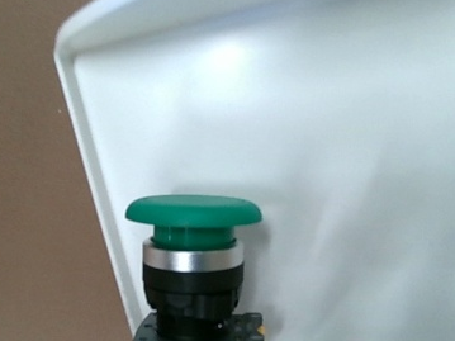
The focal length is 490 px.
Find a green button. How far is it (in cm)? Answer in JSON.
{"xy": [192, 222], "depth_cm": 13.6}
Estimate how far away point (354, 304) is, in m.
0.174
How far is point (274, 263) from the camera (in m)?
0.178
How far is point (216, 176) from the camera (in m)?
0.174
